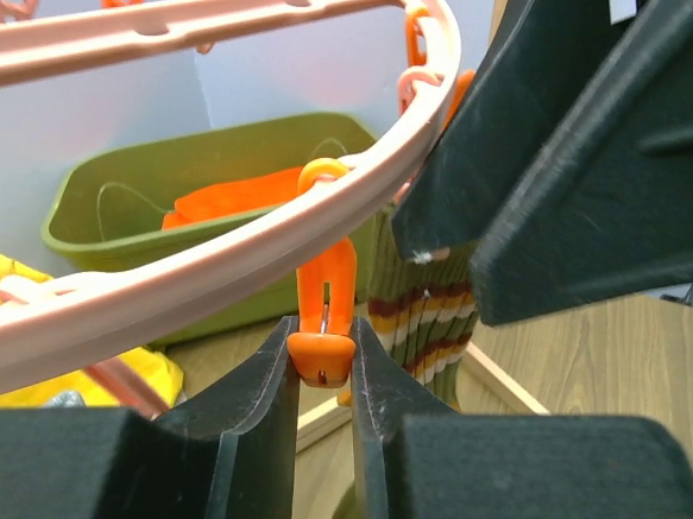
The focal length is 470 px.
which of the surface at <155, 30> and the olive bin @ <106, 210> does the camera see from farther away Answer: The olive bin @ <106, 210>, by depth.
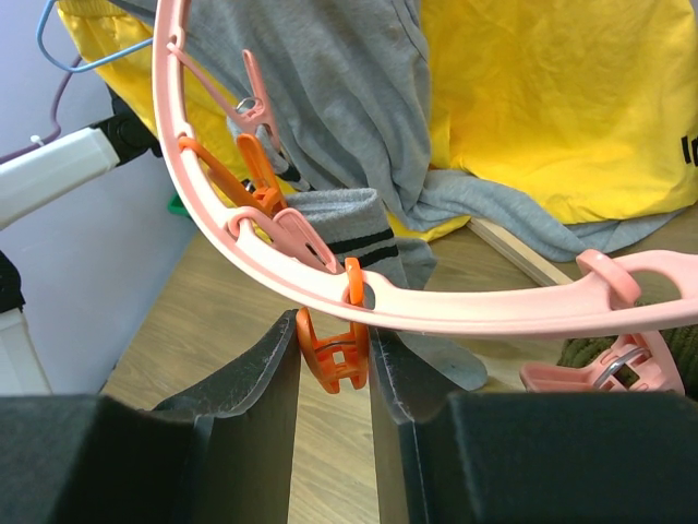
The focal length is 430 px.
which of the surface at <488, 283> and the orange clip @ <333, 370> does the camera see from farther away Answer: The surface at <488, 283>, by depth.
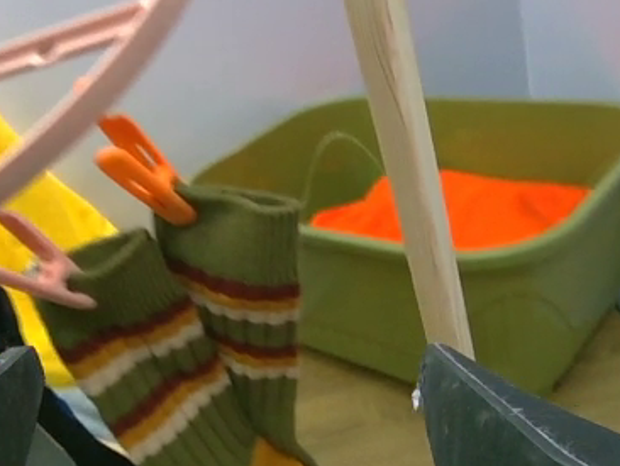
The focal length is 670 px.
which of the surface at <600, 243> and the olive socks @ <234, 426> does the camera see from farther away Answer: The surface at <600, 243>, by depth.
